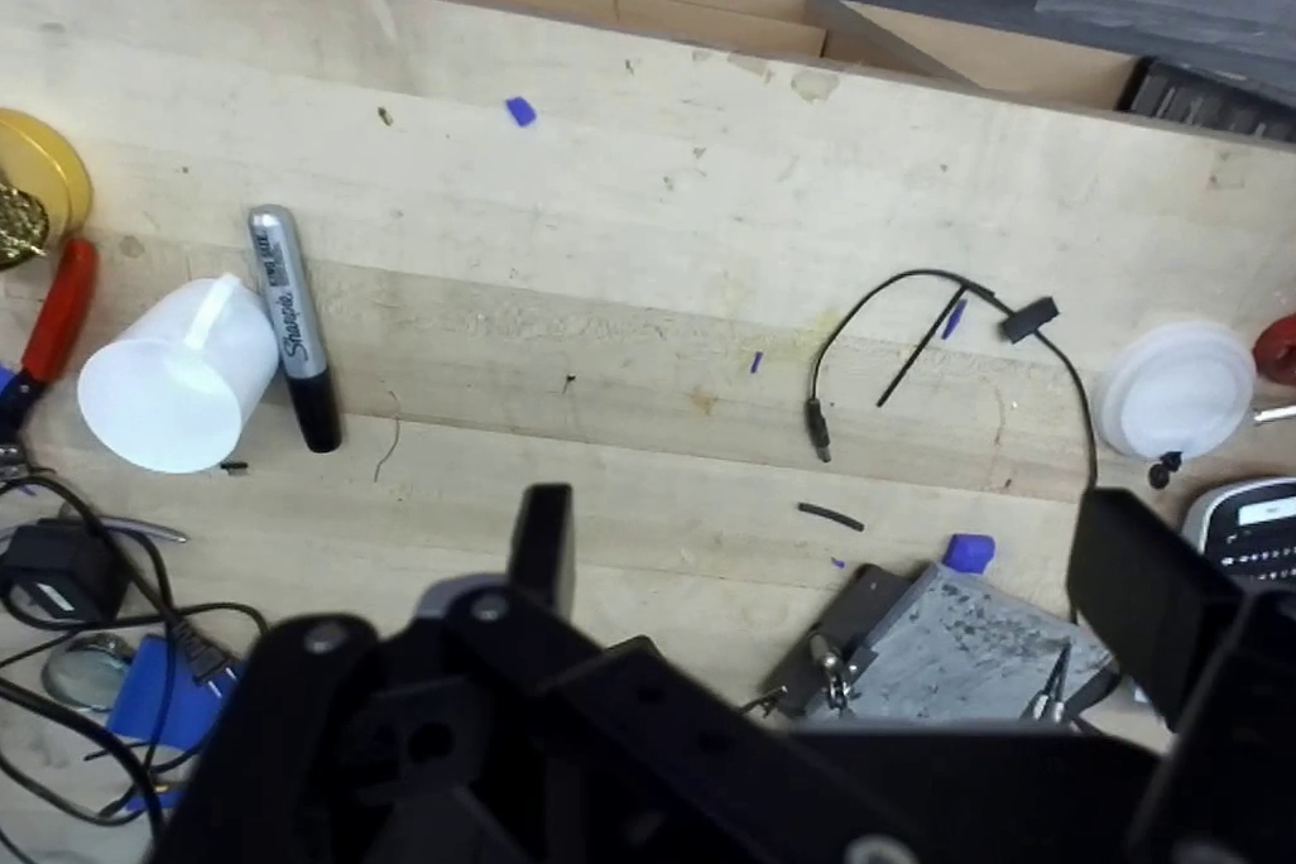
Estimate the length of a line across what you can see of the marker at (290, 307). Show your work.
Actual size ≈ 13.9 cm
Edge pixels: (265, 205), (325, 451)
Size in pixels = √((325 - 265)² + (451 - 205)²) = 253 px
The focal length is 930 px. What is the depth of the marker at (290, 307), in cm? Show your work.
Distance from the camera = focal length × actual size / size in pixels = 930 × 13.9 / 253 = 51.1 cm
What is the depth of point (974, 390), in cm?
54.5
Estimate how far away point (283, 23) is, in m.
0.428
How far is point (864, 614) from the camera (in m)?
0.611
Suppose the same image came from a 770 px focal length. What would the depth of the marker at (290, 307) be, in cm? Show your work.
Distance from the camera = focal length × actual size / size in pixels = 770 × 13.9 / 253 = 42.3 cm
